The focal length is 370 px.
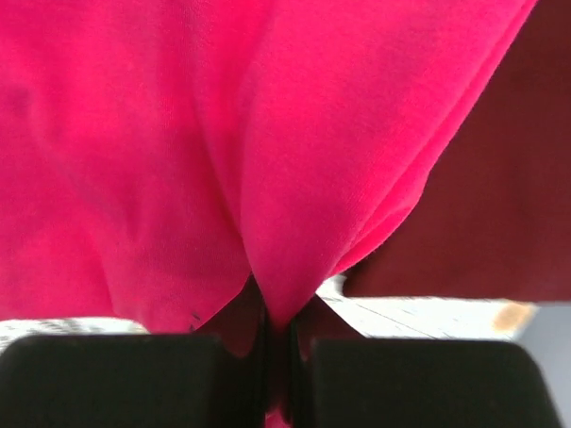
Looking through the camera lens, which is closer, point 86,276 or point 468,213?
point 86,276

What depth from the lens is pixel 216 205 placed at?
14.6 centimetres

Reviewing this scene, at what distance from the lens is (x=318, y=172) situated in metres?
0.104

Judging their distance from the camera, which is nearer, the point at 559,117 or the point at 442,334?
the point at 559,117

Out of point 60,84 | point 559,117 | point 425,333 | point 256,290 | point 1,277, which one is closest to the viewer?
point 256,290

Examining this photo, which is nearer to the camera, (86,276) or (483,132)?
(86,276)

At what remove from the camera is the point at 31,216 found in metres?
0.156

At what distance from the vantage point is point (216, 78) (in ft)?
0.407

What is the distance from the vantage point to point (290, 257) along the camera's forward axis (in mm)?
104

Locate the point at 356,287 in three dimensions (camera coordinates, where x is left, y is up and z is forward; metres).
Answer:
(-0.044, -0.046, 0.231)

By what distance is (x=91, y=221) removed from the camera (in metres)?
0.157

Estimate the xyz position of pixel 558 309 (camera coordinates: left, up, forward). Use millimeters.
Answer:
(-257, -90, 345)

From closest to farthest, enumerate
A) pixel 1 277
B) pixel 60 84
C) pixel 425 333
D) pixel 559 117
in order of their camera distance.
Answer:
pixel 60 84
pixel 1 277
pixel 559 117
pixel 425 333

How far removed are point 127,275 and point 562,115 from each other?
233 millimetres

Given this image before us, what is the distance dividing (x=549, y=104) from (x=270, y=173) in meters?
0.169

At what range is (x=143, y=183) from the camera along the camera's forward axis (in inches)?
5.83

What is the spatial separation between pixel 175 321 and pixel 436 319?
220mm

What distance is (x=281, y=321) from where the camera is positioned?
0.097 metres

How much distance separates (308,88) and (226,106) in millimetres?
33

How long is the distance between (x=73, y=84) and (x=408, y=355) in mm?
151

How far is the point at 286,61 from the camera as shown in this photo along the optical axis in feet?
0.352

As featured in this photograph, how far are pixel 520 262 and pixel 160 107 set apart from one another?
24.8 cm

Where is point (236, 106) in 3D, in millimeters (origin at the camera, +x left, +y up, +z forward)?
(16, 36, 123)
